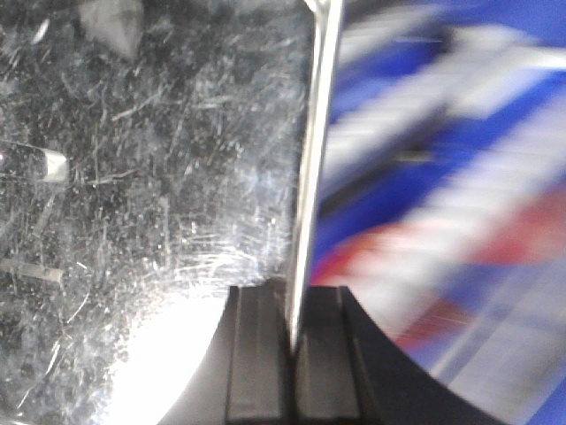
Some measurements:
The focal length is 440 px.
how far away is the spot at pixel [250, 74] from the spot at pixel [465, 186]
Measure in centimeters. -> 24.7 centimeters
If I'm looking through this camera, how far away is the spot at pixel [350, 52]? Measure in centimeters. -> 50.2 centimeters
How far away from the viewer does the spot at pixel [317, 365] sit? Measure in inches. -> 3.4 inches
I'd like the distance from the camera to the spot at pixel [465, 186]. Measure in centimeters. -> 35.3 centimeters
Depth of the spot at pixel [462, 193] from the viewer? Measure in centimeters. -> 35.0 centimeters
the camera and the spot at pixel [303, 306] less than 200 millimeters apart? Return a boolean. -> true
